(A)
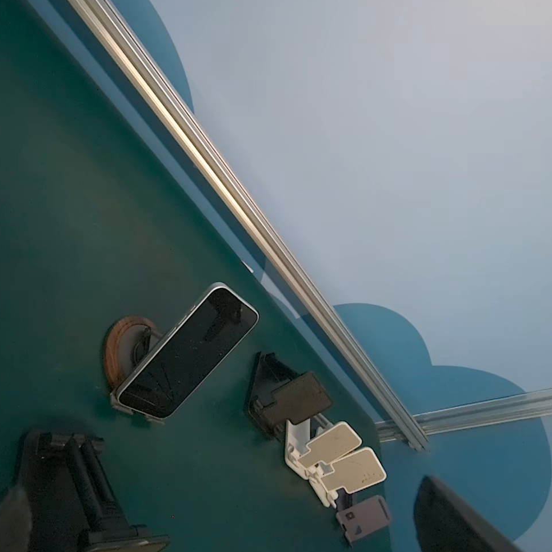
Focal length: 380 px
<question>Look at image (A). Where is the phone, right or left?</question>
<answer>left</answer>
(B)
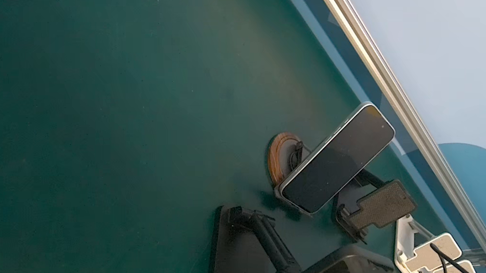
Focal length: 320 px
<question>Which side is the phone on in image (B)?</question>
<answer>right</answer>
